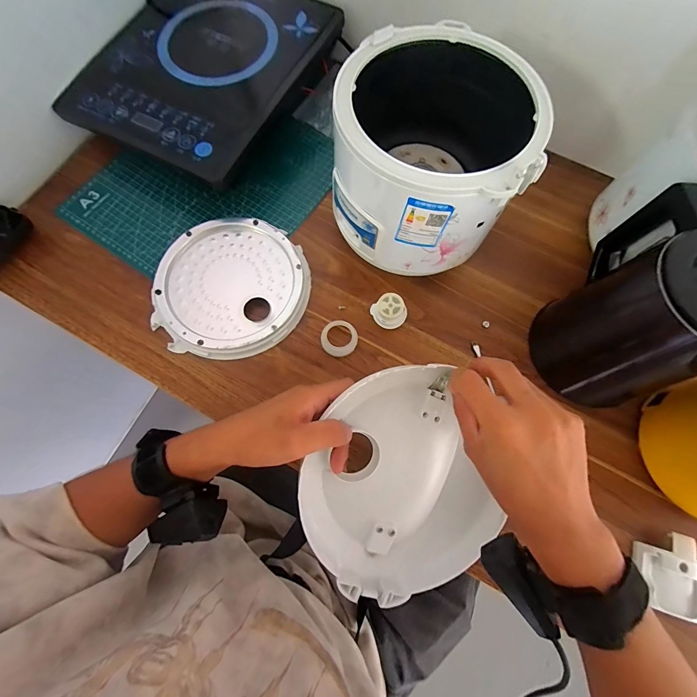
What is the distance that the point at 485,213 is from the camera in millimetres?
331

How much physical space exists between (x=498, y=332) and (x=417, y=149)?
0.846ft

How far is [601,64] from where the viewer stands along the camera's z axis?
0.44 metres

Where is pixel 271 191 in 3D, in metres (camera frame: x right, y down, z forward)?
(-0.115, -0.234, 0.499)

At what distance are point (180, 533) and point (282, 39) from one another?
638 mm

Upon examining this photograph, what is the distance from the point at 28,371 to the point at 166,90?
1.921ft

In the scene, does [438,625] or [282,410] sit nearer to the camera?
[282,410]

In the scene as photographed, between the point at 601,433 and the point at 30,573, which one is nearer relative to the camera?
the point at 30,573

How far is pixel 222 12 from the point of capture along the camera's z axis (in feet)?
1.65

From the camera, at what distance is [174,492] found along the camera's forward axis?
0.939 feet

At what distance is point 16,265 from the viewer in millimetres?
459

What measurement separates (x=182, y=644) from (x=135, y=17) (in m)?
0.79

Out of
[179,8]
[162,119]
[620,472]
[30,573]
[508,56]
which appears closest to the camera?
[30,573]

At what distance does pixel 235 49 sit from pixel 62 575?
0.67 metres

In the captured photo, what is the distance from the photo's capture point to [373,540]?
0.32 meters

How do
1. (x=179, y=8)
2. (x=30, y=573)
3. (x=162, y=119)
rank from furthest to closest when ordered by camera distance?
(x=179, y=8) > (x=162, y=119) > (x=30, y=573)

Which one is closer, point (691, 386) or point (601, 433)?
point (691, 386)

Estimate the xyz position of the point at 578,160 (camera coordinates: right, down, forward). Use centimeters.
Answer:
(36.1, -29.4, 52.5)

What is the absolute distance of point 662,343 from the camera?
12.51 inches

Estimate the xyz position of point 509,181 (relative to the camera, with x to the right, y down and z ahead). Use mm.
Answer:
(140, -146, 292)

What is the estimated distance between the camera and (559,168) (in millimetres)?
530

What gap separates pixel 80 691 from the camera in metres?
0.19

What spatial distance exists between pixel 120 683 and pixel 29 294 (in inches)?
18.81
